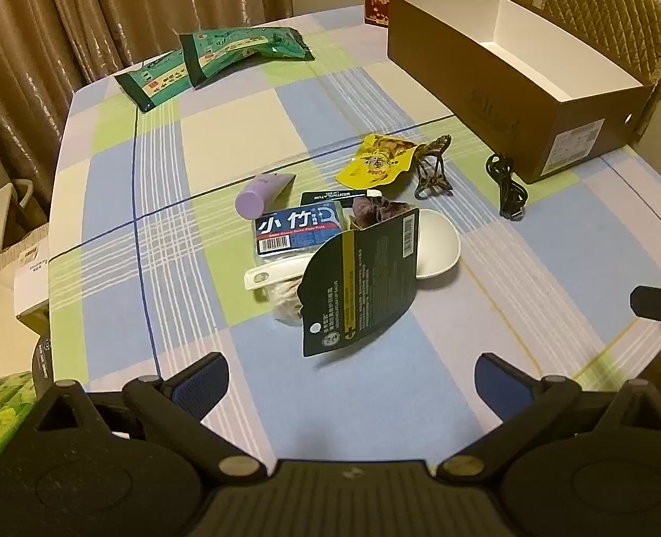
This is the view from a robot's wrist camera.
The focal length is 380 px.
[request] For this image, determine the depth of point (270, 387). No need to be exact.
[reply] roughly 11 in
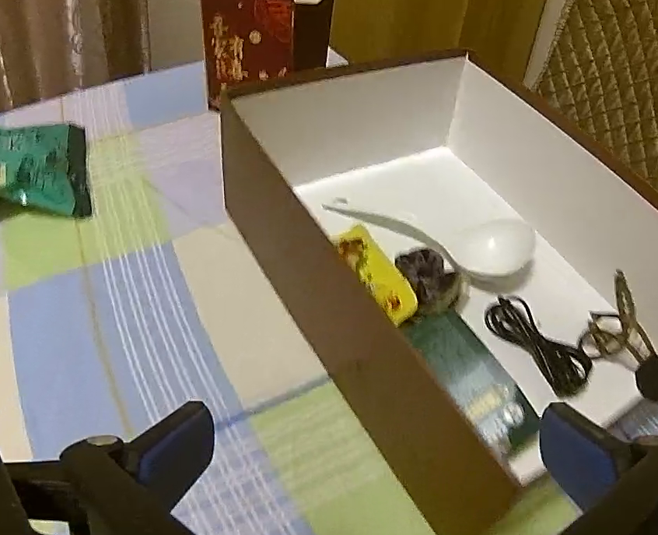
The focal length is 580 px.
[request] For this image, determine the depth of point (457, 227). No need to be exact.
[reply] roughly 20 in
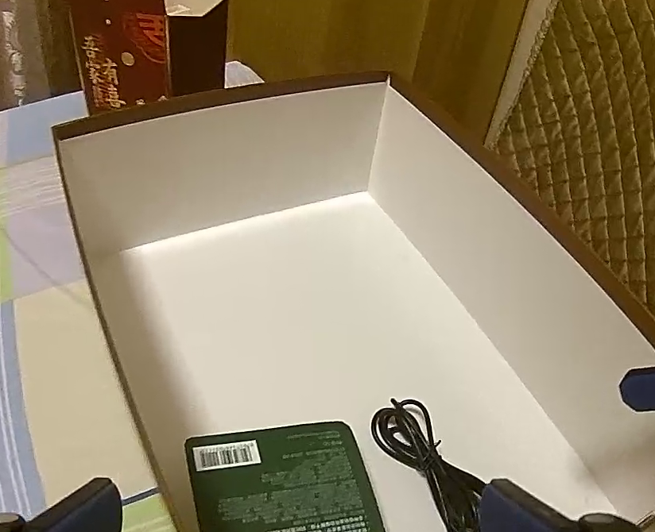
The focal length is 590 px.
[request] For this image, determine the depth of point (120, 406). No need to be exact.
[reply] roughly 13 in
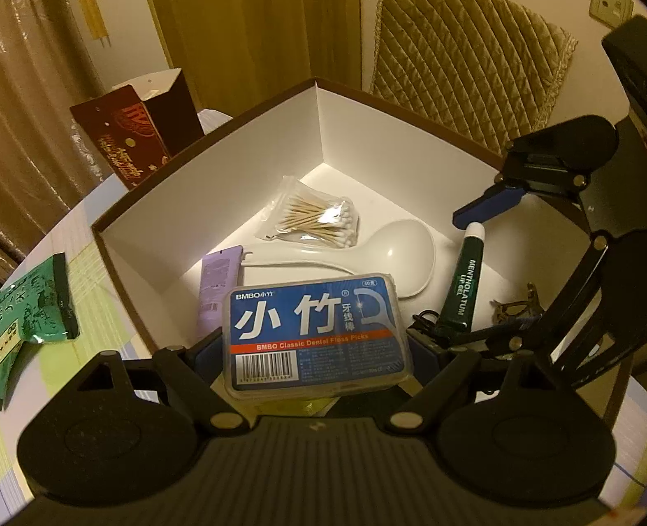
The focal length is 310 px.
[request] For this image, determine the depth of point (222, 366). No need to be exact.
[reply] roughly 5 in
